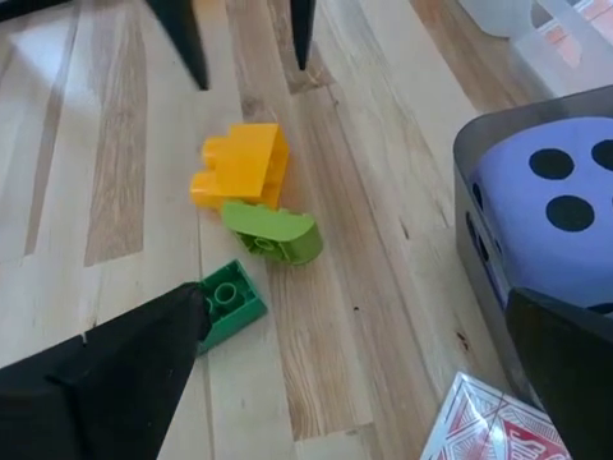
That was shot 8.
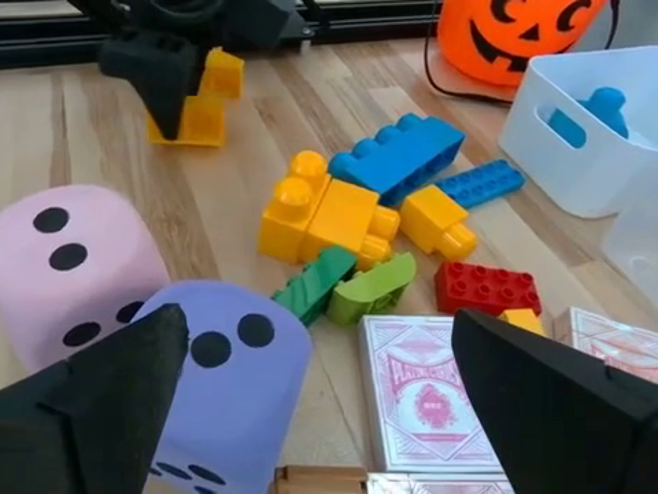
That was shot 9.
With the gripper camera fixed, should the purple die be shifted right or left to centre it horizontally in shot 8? left
